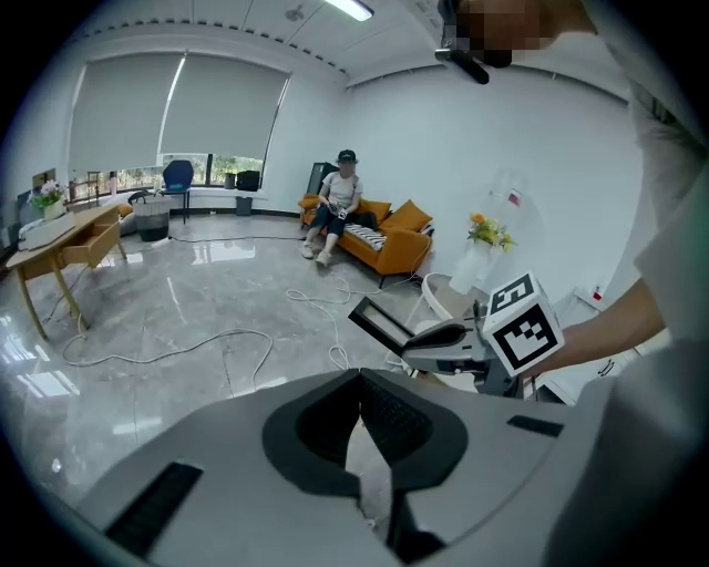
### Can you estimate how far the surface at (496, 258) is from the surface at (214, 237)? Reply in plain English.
Best guess: 2.55 m.

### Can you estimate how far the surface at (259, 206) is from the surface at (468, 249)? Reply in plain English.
Best guess: 3.05 m.

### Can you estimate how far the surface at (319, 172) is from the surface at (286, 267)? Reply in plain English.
Best guess: 1.85 m.

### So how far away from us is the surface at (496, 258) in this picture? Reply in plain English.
Depth: 1.01 m.

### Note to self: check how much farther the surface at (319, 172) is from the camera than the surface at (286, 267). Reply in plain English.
Just about 0.95 m.

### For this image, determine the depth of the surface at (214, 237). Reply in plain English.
Estimated at 1.40 m.

